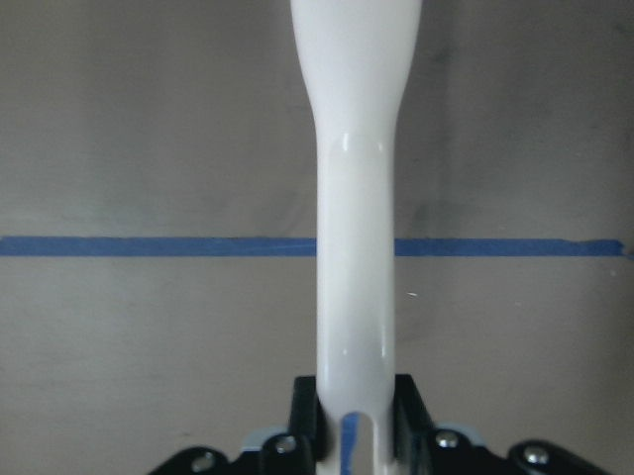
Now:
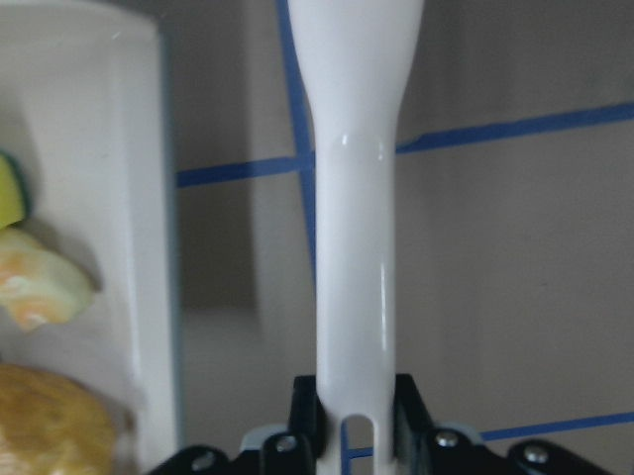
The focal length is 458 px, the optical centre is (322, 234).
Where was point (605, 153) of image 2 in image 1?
[237, 297]
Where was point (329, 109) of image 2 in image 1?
moved
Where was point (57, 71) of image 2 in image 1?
out of view
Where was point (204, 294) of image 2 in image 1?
out of view
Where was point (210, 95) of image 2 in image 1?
out of view
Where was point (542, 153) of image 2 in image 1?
[157, 287]
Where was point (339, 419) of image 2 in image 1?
moved
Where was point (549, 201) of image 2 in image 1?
[171, 343]
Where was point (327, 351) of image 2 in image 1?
moved
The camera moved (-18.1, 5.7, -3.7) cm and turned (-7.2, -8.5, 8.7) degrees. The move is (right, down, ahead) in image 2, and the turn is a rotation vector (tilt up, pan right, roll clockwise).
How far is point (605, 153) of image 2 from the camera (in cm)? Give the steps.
Same point in image 1: (237, 297)
Lens distortion: small
Without the rotation = (237, 297) rotated by (7.2, 8.5, -8.7) degrees = (312, 245)
Shift in x = 312 − 605 = -293 px
Pixels from centre = 312 − 322 = -10 px
Depth = (focal length × move right − pixels from centre × move ahead) ÷ shift = (458 × (-18.1) − (-10) × (-3.7)) ÷ (-293) = (-8289.8 − 37) ÷ (-293) = -8326.8 ÷ (-293) = 28.4 cm
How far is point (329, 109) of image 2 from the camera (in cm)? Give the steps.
Same point in image 1: it moved, so can't triangulate
Depth by eye ≈ 12.9 cm
